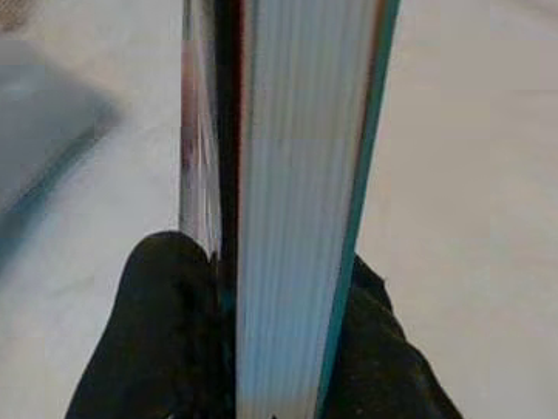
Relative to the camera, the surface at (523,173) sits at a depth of 0.370m.
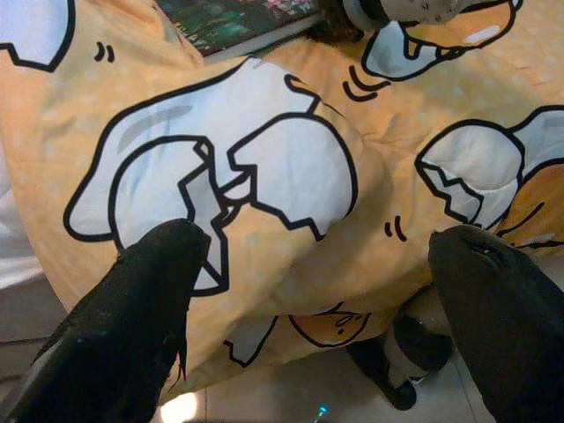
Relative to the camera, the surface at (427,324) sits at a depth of 0.486m.
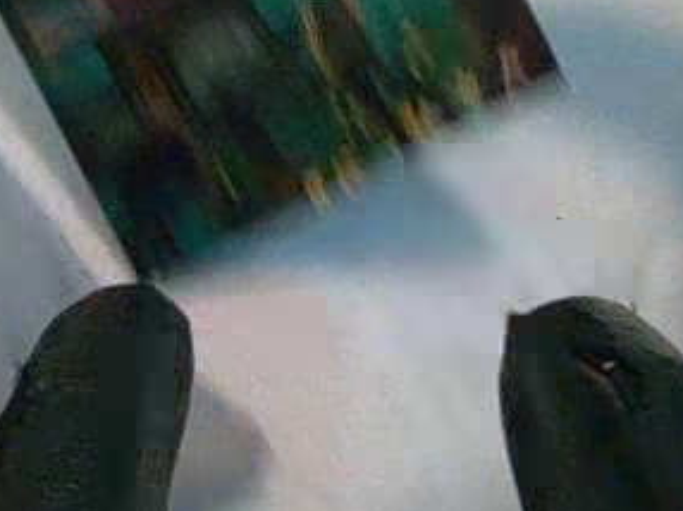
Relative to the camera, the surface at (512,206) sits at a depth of 0.346m.
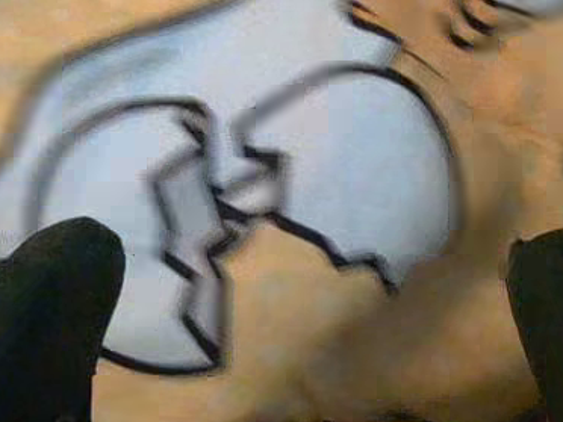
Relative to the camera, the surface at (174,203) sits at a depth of 0.283m.
